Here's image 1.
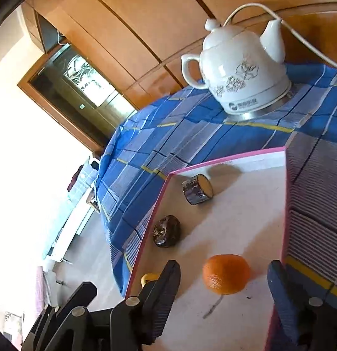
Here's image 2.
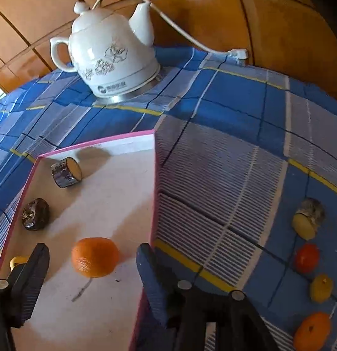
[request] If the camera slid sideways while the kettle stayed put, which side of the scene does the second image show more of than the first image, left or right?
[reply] right
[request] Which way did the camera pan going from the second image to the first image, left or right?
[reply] left
